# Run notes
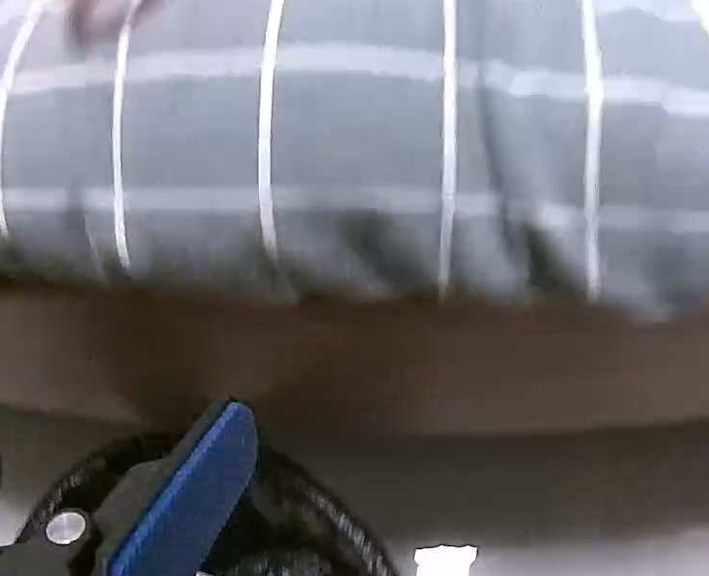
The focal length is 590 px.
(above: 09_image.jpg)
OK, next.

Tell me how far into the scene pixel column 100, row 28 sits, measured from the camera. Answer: roughly 16.2 centimetres
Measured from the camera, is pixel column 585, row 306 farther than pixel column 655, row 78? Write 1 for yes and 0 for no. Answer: 1
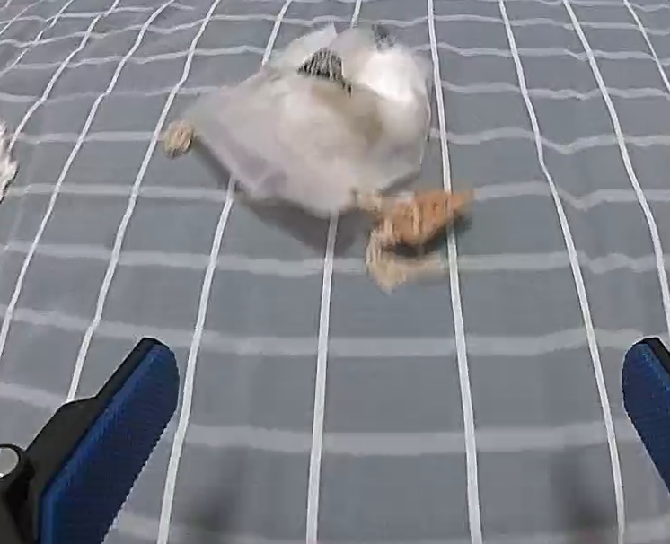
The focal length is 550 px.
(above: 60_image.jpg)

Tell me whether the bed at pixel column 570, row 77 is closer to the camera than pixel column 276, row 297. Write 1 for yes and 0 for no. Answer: 0
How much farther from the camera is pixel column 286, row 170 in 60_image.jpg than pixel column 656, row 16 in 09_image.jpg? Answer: 7.5 centimetres
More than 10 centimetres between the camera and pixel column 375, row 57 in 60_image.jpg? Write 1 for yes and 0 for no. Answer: 1
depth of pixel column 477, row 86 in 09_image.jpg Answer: roughly 14.9 centimetres
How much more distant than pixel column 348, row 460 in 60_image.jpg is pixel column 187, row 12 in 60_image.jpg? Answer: roughly 18.0 centimetres
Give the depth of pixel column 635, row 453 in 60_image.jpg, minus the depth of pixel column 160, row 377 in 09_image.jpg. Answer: -14.0 centimetres
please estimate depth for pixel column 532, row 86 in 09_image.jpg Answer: roughly 14.7 centimetres
